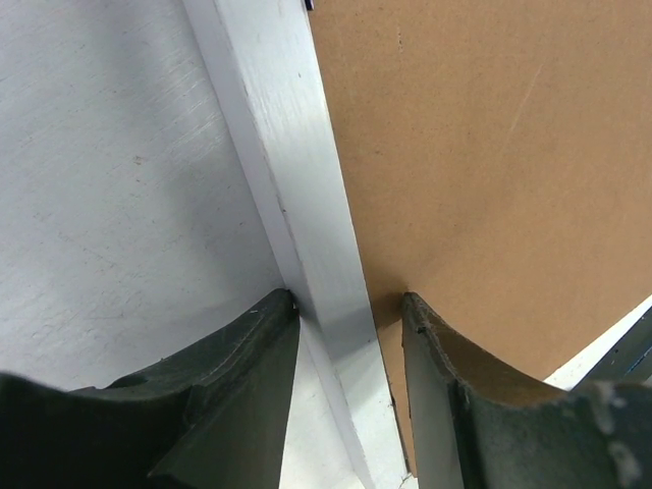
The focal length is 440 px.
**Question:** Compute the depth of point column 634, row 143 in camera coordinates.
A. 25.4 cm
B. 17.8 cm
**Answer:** B

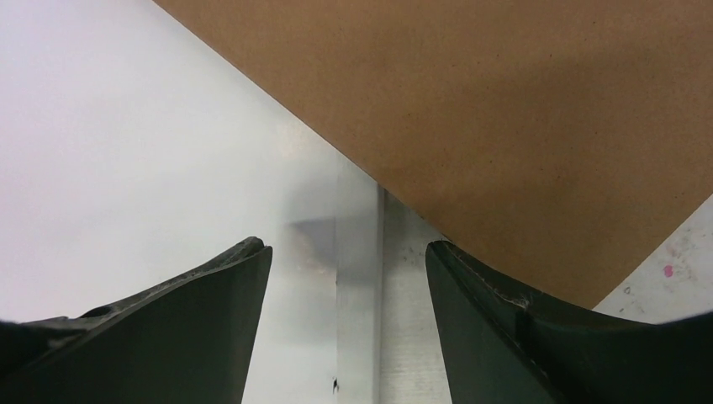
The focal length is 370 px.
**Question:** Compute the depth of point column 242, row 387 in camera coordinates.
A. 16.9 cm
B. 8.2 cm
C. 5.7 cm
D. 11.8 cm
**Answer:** D

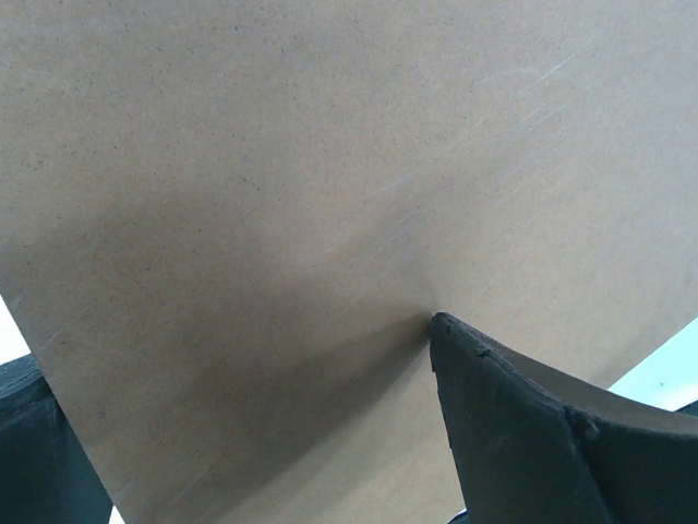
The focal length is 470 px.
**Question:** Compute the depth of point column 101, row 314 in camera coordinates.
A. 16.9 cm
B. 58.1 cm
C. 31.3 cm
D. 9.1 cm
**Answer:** D

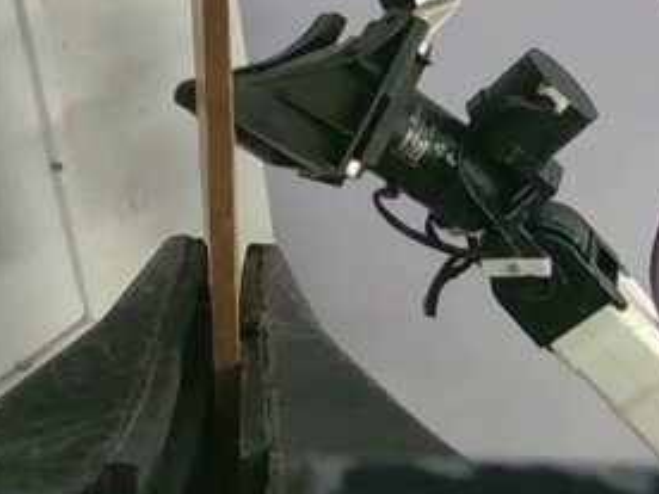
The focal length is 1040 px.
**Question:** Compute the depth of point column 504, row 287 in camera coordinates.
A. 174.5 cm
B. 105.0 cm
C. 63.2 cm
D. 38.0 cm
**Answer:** C

